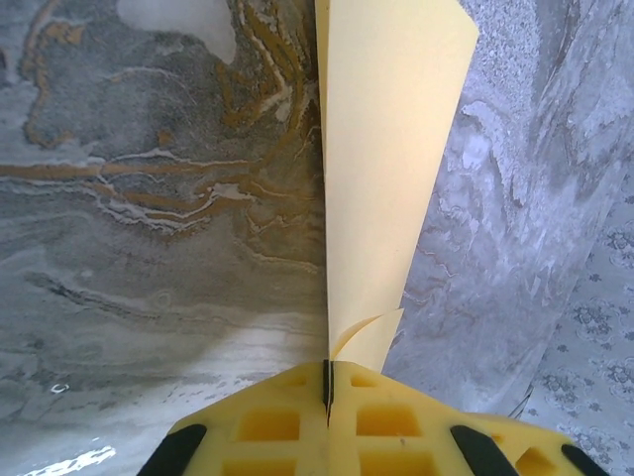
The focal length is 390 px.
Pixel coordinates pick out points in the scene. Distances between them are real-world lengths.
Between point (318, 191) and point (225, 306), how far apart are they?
39 millimetres

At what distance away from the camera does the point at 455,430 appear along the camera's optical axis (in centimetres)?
6.1

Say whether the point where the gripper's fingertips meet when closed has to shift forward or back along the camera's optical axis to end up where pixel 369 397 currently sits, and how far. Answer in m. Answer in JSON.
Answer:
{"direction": "back", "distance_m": 0.020}

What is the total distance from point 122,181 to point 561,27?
20.7cm

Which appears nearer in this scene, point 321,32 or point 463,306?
point 321,32

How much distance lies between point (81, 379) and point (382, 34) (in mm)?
107

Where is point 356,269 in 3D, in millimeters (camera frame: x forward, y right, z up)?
(132, 12, -10)

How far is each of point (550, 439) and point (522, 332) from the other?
0.282 m

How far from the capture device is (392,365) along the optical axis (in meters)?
0.185

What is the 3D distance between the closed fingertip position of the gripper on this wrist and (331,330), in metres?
0.039

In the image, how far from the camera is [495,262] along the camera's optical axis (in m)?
0.239

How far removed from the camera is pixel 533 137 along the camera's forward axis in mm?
208

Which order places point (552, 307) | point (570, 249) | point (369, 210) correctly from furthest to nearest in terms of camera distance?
point (552, 307) > point (570, 249) > point (369, 210)

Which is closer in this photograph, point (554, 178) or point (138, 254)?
point (138, 254)

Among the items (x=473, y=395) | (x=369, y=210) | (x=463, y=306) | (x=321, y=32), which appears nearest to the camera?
(x=321, y=32)

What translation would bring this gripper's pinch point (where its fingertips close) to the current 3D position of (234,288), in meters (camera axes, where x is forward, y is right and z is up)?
(0.004, -0.023, 0.023)

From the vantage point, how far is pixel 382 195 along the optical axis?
0.418 feet

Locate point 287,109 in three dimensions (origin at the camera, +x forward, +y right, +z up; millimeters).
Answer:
(89, -8, 30)

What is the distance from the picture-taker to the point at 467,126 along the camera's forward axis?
15.2 cm

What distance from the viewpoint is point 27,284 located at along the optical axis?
64 millimetres

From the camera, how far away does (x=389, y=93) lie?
11.2 centimetres

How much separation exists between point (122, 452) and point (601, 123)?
1.211ft

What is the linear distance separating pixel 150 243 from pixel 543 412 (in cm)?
69.2

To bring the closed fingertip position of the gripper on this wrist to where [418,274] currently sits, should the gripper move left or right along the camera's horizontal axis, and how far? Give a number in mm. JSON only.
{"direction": "right", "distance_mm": 41}

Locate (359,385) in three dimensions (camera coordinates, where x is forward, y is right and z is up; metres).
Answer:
(0.078, 0.007, -0.030)

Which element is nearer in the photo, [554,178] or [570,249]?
[554,178]

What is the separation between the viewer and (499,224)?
0.219 meters
